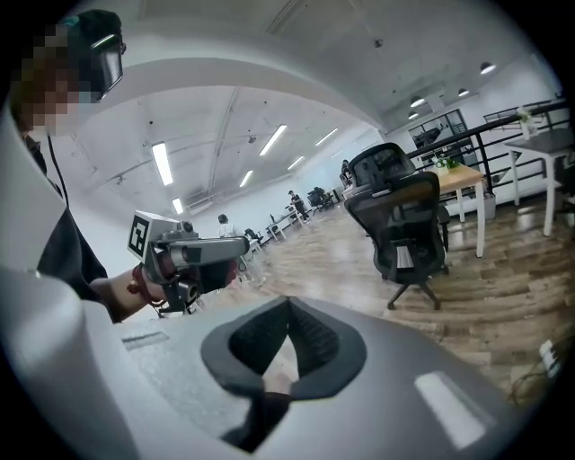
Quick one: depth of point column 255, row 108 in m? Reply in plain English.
Roughly 2.70 m from the viewpoint.
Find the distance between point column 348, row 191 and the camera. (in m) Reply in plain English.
It's 3.12 m away.
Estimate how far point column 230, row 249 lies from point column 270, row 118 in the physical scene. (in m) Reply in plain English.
Around 4.69 m, point to point.
